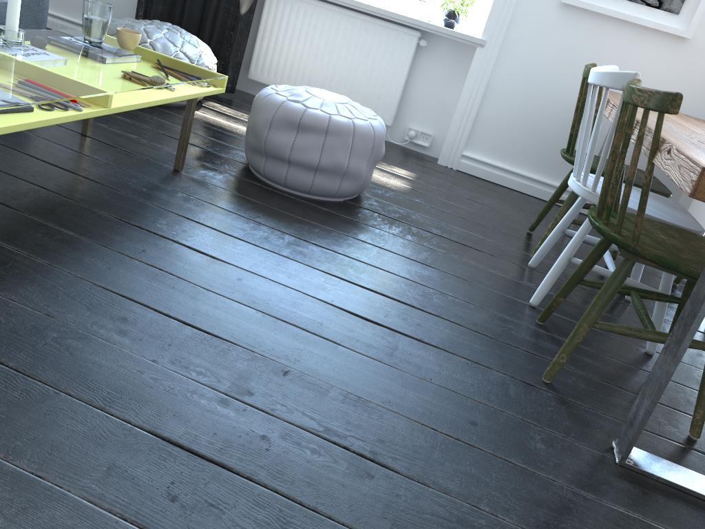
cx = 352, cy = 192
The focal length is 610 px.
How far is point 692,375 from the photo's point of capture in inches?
77.2

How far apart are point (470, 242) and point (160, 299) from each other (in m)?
1.42

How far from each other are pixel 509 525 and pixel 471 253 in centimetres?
135

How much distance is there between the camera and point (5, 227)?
162cm

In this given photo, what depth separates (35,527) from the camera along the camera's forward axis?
0.88 metres

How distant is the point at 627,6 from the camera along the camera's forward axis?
10.6 ft

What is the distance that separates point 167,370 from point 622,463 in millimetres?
1052

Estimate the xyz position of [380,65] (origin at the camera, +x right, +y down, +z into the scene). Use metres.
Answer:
(0.17, -0.77, 3.68)

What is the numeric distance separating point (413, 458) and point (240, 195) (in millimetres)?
1325

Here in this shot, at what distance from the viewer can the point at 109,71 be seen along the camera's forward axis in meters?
8.65

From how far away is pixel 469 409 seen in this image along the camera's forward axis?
1.45 meters

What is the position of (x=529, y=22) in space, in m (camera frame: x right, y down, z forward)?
(0.99, -0.95, 3.38)

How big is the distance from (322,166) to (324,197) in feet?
0.57

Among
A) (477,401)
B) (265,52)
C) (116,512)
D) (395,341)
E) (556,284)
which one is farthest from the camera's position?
(265,52)

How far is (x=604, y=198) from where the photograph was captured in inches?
66.0

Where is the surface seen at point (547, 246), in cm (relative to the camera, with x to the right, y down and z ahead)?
(77, 21, 240)

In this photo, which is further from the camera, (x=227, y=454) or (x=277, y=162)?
(x=277, y=162)

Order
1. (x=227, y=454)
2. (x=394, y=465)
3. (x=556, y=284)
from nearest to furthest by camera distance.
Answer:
(x=227, y=454), (x=394, y=465), (x=556, y=284)

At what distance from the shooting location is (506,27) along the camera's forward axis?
340 cm

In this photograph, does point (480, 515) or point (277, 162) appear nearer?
point (480, 515)

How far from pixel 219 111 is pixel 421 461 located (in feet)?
8.27

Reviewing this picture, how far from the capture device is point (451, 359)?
164 centimetres

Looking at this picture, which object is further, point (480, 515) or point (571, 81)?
point (571, 81)
